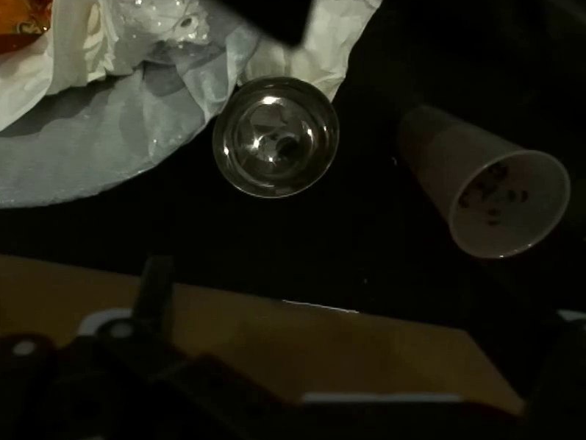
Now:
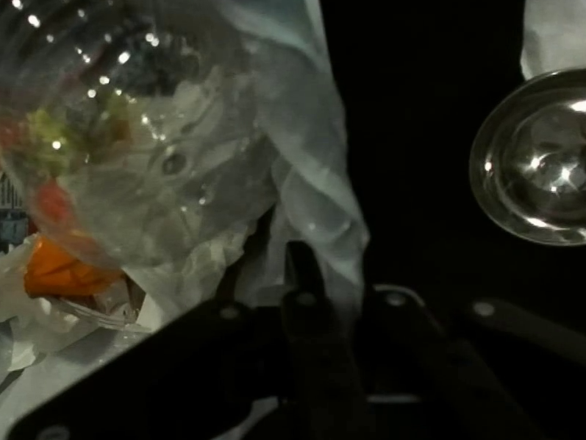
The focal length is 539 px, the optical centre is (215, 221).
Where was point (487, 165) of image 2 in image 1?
[226, 155]
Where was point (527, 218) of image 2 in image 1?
[259, 187]
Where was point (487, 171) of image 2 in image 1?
[226, 159]
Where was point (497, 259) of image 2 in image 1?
[251, 220]
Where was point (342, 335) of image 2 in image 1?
on the gripper
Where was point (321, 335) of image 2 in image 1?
on the gripper
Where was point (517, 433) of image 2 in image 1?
on the gripper
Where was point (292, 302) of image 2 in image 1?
on the gripper
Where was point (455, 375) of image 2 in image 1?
on the gripper
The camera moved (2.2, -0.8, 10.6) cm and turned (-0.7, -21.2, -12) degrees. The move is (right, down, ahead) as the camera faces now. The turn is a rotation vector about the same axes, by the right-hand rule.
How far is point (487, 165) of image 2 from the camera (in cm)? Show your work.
Same point in image 1: (226, 155)
Lens distortion: small
Without the rotation = (226, 155) rotated by (0.7, 21.2, 12) degrees = (452, 169)
Disparity in x = 452 - 487 = -35 px
Pixels from centre = 452 - 215 = 237 px
Depth = (focal length × move right - pixels from centre × move ahead) / disparity = (539 × 2.2 - 237 × 10.6) / (-35) = (1185.8 - 2512.2) / (-35) = -1326.4 / (-35) = 37.9 cm
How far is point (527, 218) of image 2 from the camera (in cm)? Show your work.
Same point in image 1: (259, 187)
Lens distortion: small
Without the rotation = (259, 187) rotated by (0.7, 21.2, 12) degrees = (483, 210)
Disparity in x = 483 - 527 = -44 px
Pixels from centre = 483 - 215 = 268 px
Depth = (focal length × move right - pixels from centre × move ahead) / disparity = (539 × 2.2 - 268 × 10.6) / (-44) = (1185.8 - 2840.8) / (-44) = -1655 / (-44) = 37.6 cm
